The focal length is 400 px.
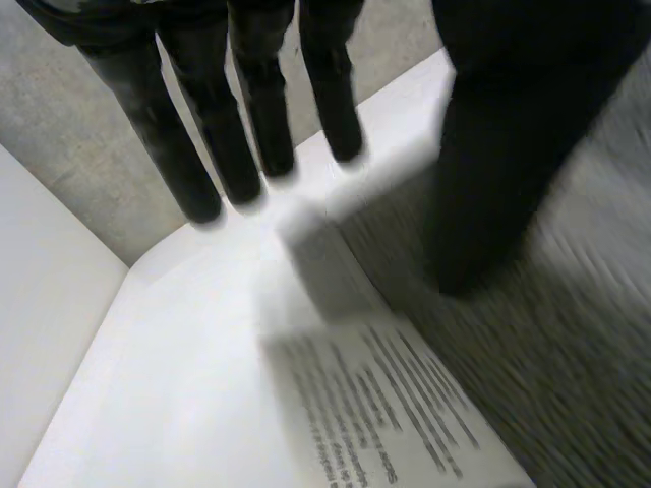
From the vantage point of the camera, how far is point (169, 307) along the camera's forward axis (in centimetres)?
37.3

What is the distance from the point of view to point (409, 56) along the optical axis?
0.54 m

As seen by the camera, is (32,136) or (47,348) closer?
(47,348)

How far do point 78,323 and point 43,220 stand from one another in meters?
0.14

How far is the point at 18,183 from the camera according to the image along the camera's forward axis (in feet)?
1.51

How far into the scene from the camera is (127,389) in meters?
0.30

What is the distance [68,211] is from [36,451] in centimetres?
32.0

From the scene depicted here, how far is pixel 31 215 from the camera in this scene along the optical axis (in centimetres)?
44.7

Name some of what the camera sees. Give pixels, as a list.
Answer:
- towel (570,346)

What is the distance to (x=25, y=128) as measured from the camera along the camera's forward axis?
47.8 cm

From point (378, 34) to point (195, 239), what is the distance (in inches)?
13.90

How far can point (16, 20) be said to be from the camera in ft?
1.43

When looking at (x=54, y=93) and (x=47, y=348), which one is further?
(x=54, y=93)

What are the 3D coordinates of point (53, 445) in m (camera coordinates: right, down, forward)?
(-0.199, 0.145, 0.288)

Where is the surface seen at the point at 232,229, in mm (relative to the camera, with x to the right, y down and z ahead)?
(-103, -20, 437)

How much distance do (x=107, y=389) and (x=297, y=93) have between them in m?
0.41

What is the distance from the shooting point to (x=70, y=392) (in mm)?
339
